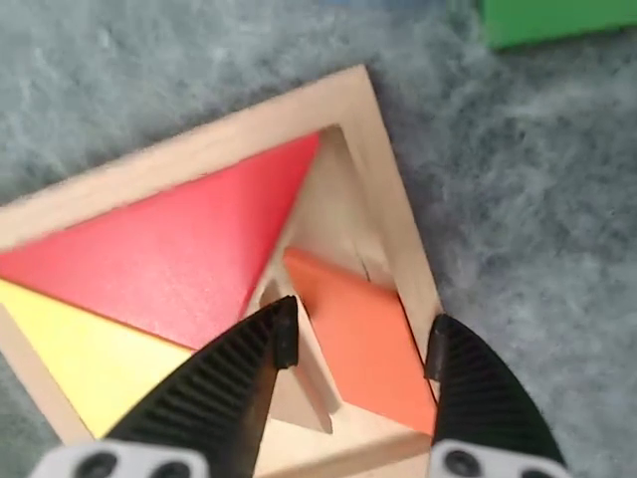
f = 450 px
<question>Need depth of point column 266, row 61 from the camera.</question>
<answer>~99 millimetres</answer>
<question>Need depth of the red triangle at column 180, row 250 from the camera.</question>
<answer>~116 millimetres</answer>
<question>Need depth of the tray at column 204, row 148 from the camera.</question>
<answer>~104 millimetres</answer>
